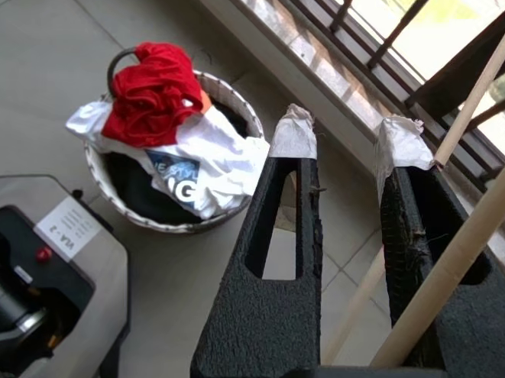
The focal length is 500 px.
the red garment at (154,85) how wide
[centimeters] 18 centimeters.
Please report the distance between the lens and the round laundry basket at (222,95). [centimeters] 113 centimeters.
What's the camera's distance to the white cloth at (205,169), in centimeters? 104 centimeters.
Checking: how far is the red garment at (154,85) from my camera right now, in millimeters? 991 millimeters.
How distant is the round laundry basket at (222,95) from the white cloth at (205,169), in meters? 0.19 meters.
